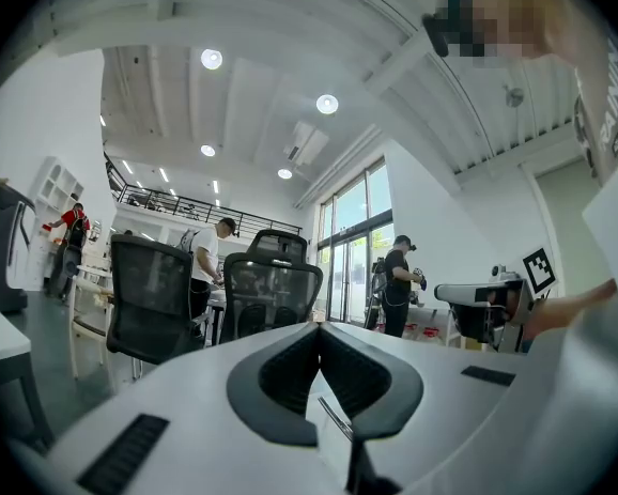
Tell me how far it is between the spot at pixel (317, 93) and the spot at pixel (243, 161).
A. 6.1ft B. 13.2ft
B. 13.2ft
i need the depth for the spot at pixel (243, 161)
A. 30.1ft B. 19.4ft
B. 19.4ft
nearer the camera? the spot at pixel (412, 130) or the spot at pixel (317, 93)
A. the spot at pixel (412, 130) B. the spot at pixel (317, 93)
A. the spot at pixel (412, 130)
